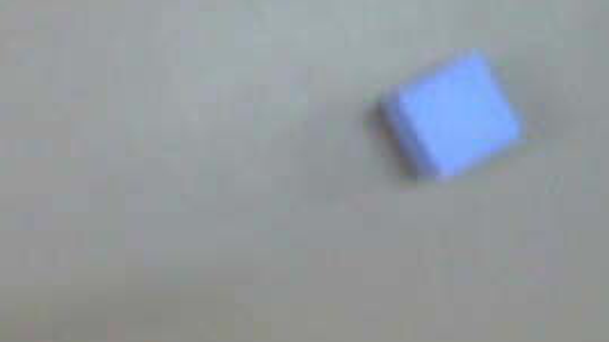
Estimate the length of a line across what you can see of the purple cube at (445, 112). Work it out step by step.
Real size ~ 6.6 cm
Endpoints: (424, 74), (473, 164)
Apparent size = sqrt((473 - 424)**2 + (164 - 74)**2) = 102 px
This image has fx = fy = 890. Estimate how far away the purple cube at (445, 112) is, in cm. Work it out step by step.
Depth = focal length * real size / apparent size = 890 * 6.6 / 102 = 57.6 cm
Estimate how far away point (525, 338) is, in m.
0.641
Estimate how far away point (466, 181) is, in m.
0.630
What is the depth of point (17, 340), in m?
0.645
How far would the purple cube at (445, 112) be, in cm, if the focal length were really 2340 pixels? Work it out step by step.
Depth = focal length * real size / apparent size = 2340 * 6.6 / 102 = 151.4 cm
